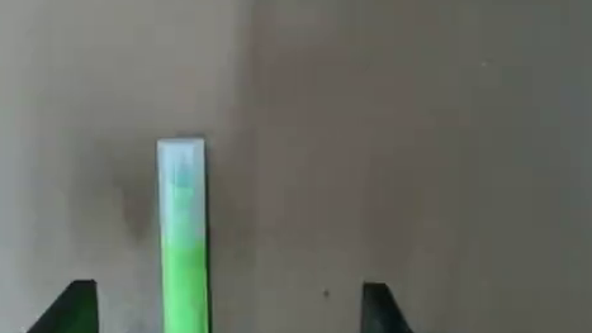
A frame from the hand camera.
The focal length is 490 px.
Please check if the fingers are aligned to the green stick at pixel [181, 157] within 30 mm.
(A) No
(B) Yes
-> (A) No
Would the hand remain short of the green stick following a 26 mm forward move along its axis?
(A) Yes
(B) No
-> (B) No
